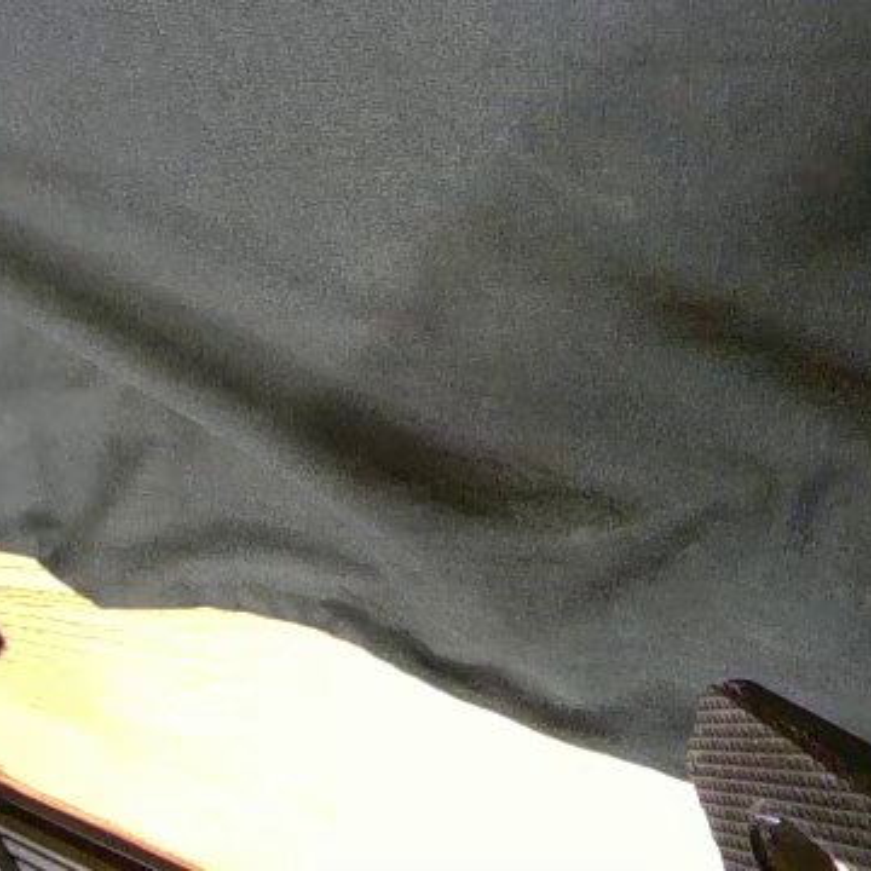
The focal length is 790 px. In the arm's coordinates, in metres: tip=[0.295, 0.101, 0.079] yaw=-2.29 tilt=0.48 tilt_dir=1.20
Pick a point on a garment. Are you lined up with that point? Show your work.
Garment: at (511, 337)
Spot straight below the gripper: (523, 388)
Error right in the picture ≈ -0.004 m
Error up in the picture ≈ 0.011 m
Picture right, in the arm's axes = (cos(yaw), sin(yaw)) = (cos(-2.29), sin(-2.29)) = (-0.659, -0.752)
Picture up, in the arm's axes = (-sin(yaw), cos(yaw)) = (0.752, -0.659)
Move = error right * picture right + error up * picture up = -0.004 * (-0.659, -0.752) + 0.011 * (0.752, -0.659) = (0.011, -0.004) m
Goal = tip + move = (0.295, 0.101) + (0.011, -0.004) = (0.306, 0.097) m
Length of the move = sqrt(0.011^2 + (-0.004)^2) = 0.012 m
Lined up (within 0.02 m)? 0.012 < 0.02, so yes
